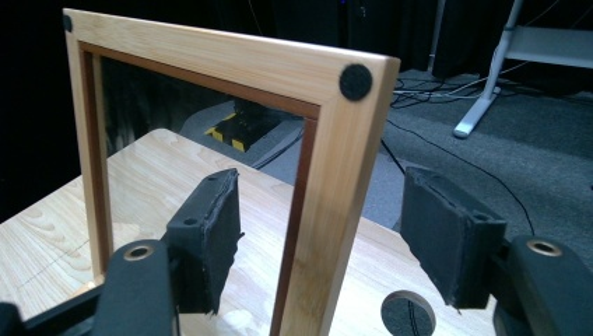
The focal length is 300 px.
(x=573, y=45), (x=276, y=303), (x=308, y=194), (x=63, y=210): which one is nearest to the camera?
(x=308, y=194)

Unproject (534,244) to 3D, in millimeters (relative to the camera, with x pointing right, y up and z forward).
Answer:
(51, -16, 64)

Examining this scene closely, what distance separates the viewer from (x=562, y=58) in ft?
4.335

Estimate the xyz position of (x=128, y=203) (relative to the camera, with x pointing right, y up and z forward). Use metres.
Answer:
(-0.125, -0.026, 0.227)

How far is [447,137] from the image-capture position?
1.472 metres

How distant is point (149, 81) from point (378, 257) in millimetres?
289

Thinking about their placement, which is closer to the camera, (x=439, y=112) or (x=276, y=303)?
(x=276, y=303)

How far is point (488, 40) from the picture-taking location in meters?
1.692

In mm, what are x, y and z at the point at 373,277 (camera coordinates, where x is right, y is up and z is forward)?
(83, -117, 325)

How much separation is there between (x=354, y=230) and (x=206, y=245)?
2.34 inches

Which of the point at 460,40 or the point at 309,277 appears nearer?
the point at 309,277

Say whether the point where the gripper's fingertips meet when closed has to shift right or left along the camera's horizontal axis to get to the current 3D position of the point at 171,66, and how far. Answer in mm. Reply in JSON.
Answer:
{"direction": "left", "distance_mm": 68}

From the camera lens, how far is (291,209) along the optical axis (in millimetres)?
118

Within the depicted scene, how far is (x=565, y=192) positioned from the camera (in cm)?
115.4

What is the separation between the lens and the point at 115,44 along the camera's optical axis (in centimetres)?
17.0

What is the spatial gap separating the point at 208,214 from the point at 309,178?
0.147 feet

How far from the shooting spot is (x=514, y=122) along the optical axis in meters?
1.490

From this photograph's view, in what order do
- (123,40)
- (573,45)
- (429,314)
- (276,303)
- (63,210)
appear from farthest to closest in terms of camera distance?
(573,45)
(63,210)
(429,314)
(123,40)
(276,303)

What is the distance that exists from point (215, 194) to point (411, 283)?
29.5 cm

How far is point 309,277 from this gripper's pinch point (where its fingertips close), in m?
0.035

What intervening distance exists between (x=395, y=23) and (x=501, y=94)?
0.729 meters

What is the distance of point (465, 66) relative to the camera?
1.843 m

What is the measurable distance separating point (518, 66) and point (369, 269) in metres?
1.873

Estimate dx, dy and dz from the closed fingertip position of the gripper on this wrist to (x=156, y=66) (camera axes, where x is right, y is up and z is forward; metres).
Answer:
(-0.078, 0.060, 0.040)

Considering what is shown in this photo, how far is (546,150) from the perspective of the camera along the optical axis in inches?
52.27

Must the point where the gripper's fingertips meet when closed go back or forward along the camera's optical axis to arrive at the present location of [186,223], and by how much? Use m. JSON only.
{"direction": "back", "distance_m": 0.040}

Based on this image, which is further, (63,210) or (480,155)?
(480,155)
